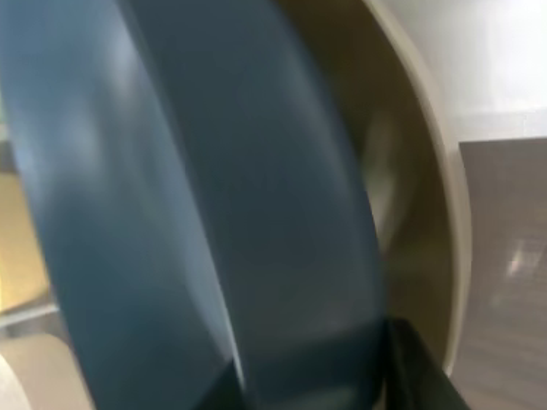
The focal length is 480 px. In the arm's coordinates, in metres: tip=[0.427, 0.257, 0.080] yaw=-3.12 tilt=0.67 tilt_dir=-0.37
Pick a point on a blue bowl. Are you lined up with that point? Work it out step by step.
Blue bowl: at (194, 174)
Going straight down, the gripper lands at: (467, 237)
Gap right in the image ≈ -0.002 m
Gap up in the image ≈ 0.039 m
Image right, in the arm's axes = (cos(yaw), sin(yaw)) = (cos(-3.12), sin(-3.12)) = (-1.000, -0.022)
Image up, in the arm's axes = (-sin(yaw), cos(yaw)) = (0.022, -1.000)
Move = gap right × image right + gap up × image up = -0.002 × (-1.000, -0.022) + 0.039 × (0.022, -1.000) = (0.003, -0.039) m
Goal = tip + move = (0.427, 0.257) + (0.003, -0.039) = (0.430, 0.218) m
Length of the move = √(0.003² + (-0.039)²) = 0.039 m
Lined up (within 0.02 m)? 0.039 ≥ 0.02, so no
